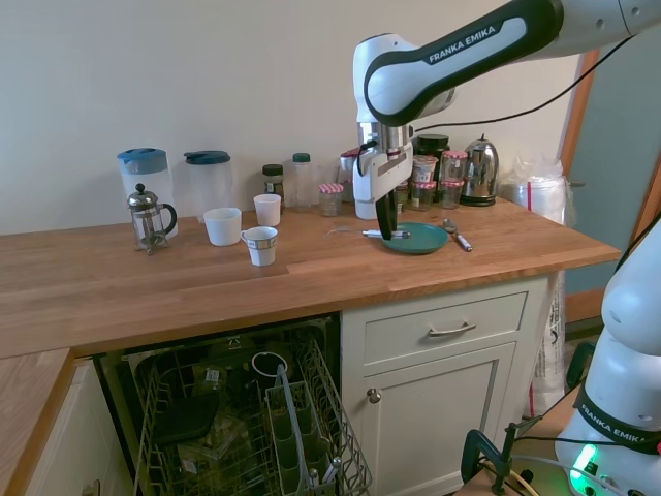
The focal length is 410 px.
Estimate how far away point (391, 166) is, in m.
0.742
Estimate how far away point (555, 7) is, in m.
0.449
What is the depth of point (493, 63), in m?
0.491
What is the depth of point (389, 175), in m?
0.736
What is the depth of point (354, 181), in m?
0.683
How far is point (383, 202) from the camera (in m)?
0.753
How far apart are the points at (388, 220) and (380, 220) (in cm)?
1.7
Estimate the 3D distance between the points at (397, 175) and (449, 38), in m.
0.288
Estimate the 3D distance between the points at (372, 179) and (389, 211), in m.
0.114
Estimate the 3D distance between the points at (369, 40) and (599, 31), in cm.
31.5
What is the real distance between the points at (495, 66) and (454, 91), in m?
0.136
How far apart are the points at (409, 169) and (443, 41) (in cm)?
32.4
